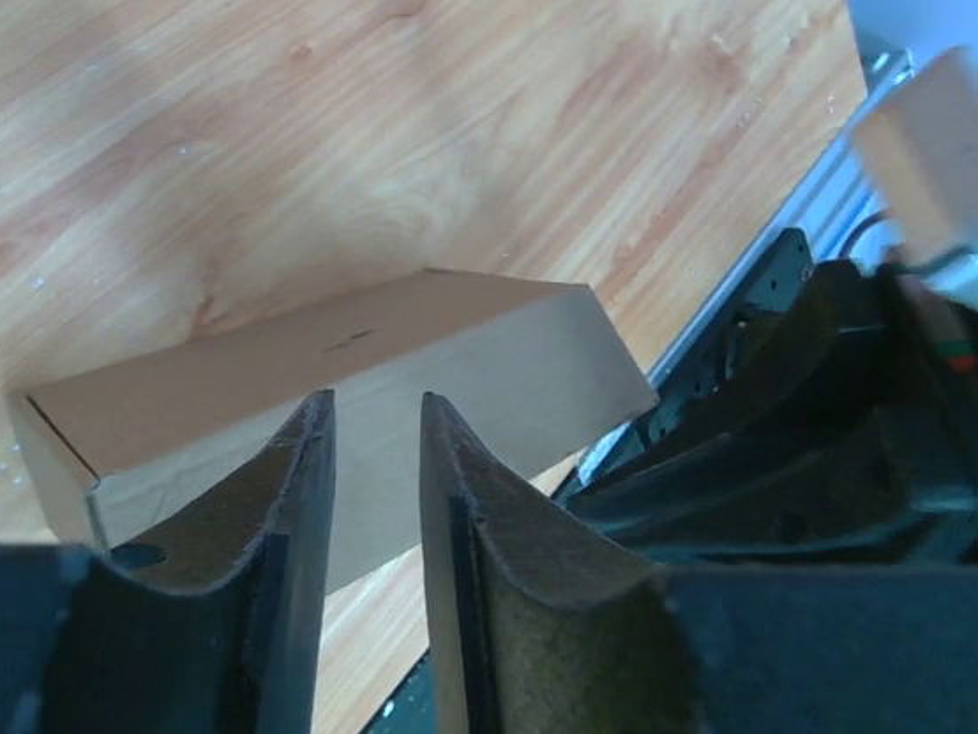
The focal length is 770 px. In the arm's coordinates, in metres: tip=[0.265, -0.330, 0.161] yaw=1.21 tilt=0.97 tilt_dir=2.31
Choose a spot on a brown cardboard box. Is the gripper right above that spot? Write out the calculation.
Brown cardboard box: at (133, 433)
Where the gripper would land: (141, 339)
Offset right in the picture ≈ -0.023 m
Offset up in the picture ≈ -0.018 m
Picture right, in the arm's axes = (cos(yaw), sin(yaw)) = (cos(1.21), sin(1.21)) = (0.353, 0.936)
Picture up, in the arm's axes = (-sin(yaw), cos(yaw)) = (-0.936, 0.353)
Move = offset right · picture right + offset up · picture up = -0.023 · (0.353, 0.936) + (-0.018) · (-0.936, 0.353) = (0.009, -0.028) m
Goal = tip + move = (0.265, -0.330) + (0.009, -0.028) = (0.274, -0.358) m
Length of the move = √(0.009² + (-0.028)²) = 0.029 m
Lined up (within 0.02 m)? 0.029 ≥ 0.02, so no
